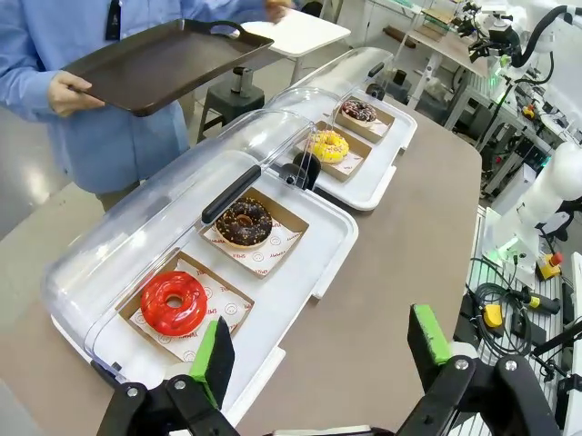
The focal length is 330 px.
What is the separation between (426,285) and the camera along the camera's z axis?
564 millimetres

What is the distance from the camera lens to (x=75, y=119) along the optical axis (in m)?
0.507

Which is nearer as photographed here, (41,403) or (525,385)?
(525,385)

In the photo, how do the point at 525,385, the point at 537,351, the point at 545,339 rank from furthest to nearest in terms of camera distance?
the point at 545,339 → the point at 537,351 → the point at 525,385

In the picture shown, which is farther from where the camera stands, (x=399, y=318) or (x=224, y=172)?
(x=399, y=318)

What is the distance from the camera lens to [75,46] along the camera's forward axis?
430 millimetres

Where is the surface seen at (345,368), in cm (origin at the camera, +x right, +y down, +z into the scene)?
(7.9, 21.2, 44.3)

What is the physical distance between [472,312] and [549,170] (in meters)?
0.450

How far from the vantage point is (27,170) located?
1.493 metres

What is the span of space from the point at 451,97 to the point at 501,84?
19.21 inches

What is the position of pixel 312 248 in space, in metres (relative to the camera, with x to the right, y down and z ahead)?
(0.037, 0.043, 0.550)

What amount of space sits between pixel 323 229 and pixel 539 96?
9.001 feet

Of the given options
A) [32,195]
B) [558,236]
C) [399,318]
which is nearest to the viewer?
[399,318]

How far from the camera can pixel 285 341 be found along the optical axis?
0.450 m

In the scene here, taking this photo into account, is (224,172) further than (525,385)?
Yes

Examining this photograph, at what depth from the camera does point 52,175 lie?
1.519m

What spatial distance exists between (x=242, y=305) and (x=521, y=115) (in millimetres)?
2362

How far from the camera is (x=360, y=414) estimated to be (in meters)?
0.403

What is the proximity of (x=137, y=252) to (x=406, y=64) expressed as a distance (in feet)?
14.288

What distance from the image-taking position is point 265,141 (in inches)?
16.36

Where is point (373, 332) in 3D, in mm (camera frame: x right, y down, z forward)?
(130, 173, 487)

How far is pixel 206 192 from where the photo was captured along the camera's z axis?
13.50 inches

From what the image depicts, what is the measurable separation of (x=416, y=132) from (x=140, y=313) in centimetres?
84.3
